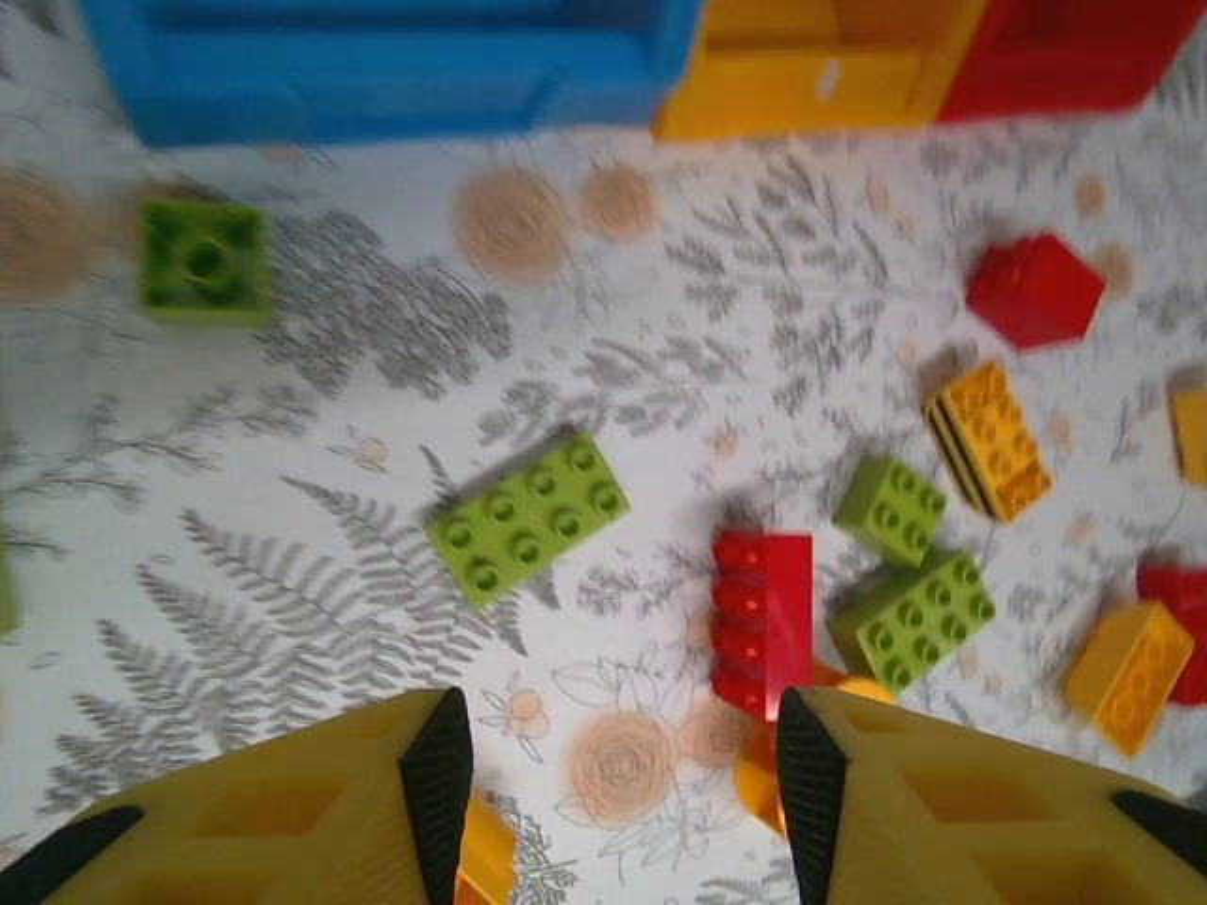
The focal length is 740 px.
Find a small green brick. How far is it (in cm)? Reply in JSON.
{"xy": [202, 257], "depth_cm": 20.6}
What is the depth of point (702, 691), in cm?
27.2
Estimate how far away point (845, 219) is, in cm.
30.6
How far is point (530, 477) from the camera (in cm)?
24.3
